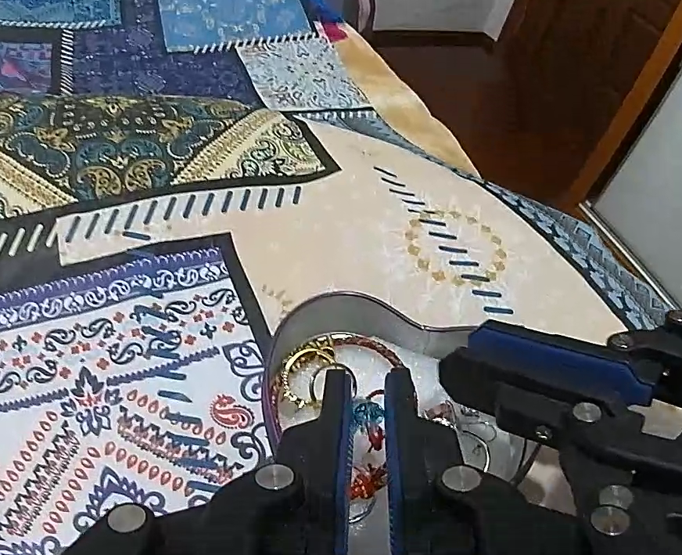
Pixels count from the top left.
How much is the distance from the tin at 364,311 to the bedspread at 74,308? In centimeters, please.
12.5 cm

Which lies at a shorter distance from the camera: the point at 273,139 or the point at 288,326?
the point at 288,326

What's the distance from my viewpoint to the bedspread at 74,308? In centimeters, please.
18.6 cm

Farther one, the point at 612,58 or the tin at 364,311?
the point at 612,58

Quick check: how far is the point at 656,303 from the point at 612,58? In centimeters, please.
164.3 cm

